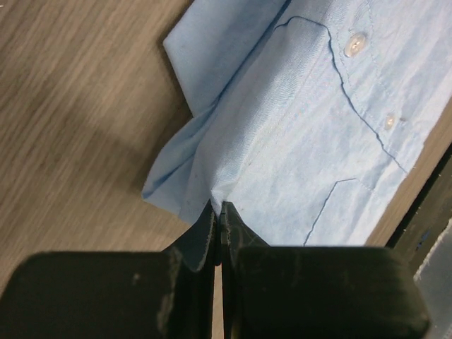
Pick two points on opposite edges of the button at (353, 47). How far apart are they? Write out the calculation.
Physical span ≈ 1.5 cm
Edge pixels: (348, 56), (362, 34)
Apparent span = √((362 − 348)² + (56 − 34)²) = 26 px
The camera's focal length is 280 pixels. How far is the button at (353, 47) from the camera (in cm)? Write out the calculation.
Depth = focal length × physical span / apparent span = 280 × 1.5 / 26 = 16.2 cm
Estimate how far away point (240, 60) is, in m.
0.171
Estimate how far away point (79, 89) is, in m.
0.146
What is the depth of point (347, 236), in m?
0.222
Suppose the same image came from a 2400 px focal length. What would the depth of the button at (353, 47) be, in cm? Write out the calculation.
Depth = focal length × physical span / apparent span = 2400 × 1.5 / 26 = 138.5 cm
